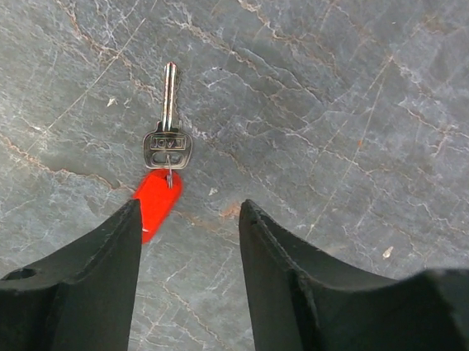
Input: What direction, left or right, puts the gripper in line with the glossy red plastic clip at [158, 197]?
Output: My answer: left.
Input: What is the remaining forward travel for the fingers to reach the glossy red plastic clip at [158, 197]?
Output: 2.4 centimetres along the approach axis.
